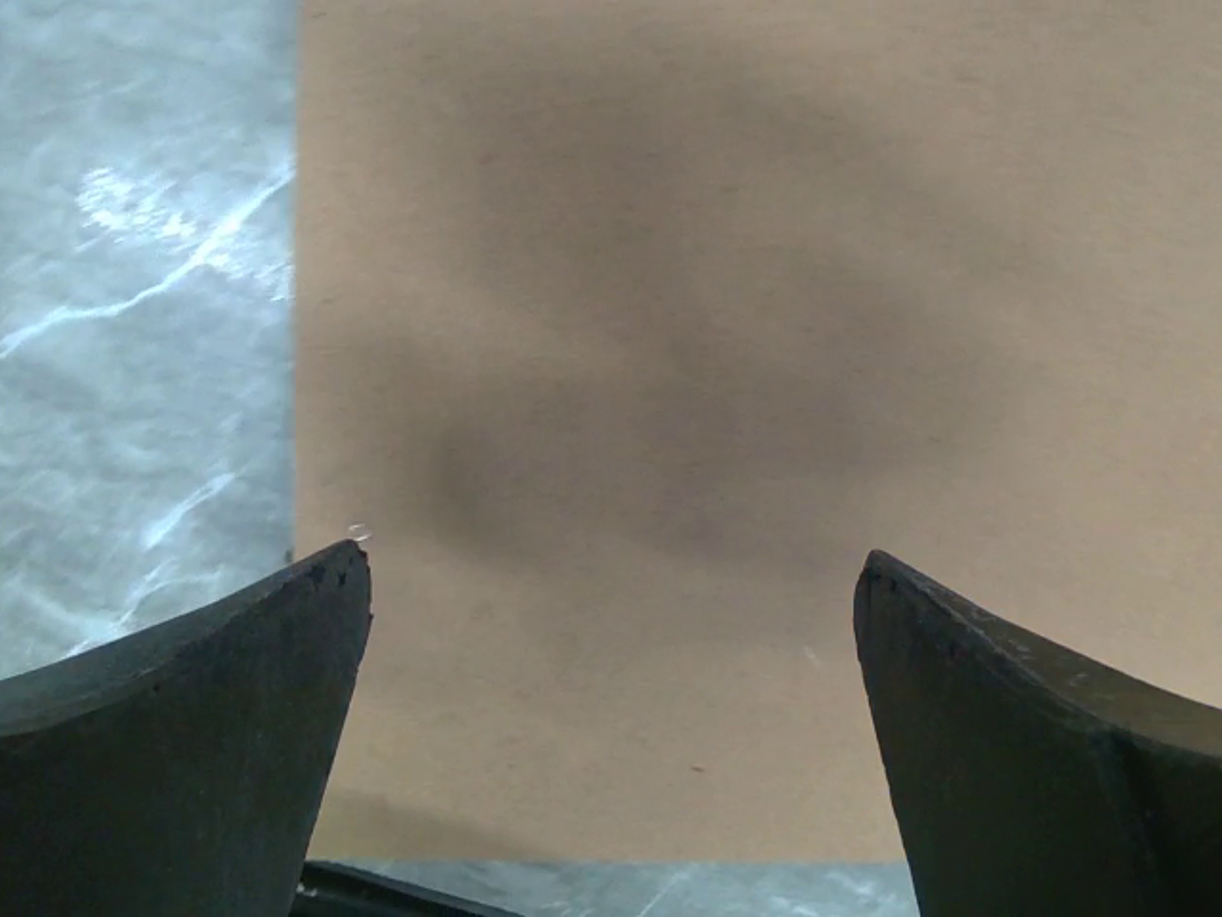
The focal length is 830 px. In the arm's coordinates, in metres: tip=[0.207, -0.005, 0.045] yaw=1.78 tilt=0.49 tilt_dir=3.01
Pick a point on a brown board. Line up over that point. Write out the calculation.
Brown board: pixel (948, 281)
Going straight down, the gripper lands at: (589, 471)
Gap right in the image ≈ 0.078 m
Gap up in the image ≈ 0.041 m
Image right, in the arm's axes = (cos(yaw), sin(yaw)) = (cos(1.78), sin(1.78)) = (-0.208, 0.978)
Image up, in the arm's axes = (-sin(yaw), cos(yaw)) = (-0.978, -0.208)
Move = gap right * image right + gap up * image up = 0.078 * (-0.208, 0.978) + 0.041 * (-0.978, -0.208) = (-0.056, 0.068) m
Goal = tip + move = (0.207, -0.005) + (-0.056, 0.068) = (0.151, 0.063) m
Length of the move = sqrt((-0.056)^2 + 0.068^2) = 0.088 m
Lined up to begin with (within 0.02 m)? 0.088 >= 0.02, so no
